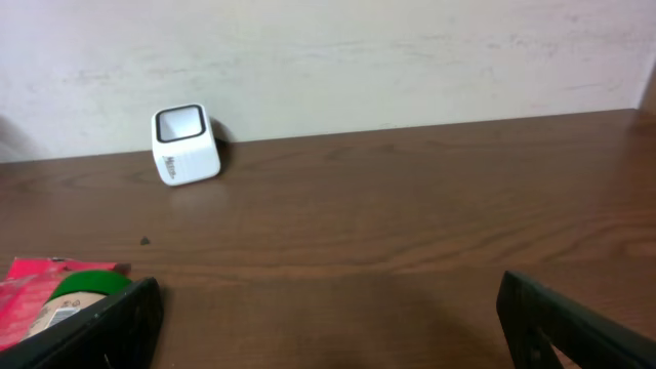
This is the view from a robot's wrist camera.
From the jaws, how far left or right is the green lid at (104, 282)? A rough figure will do.
Answer:
The horizontal offset in the image from the tool tip to the green lid at (104, 282) is 17 cm to the left.
gripper pushed 5 cm where it points... still short of the green lid at (104, 282)? Yes or no?
Answer:
Yes
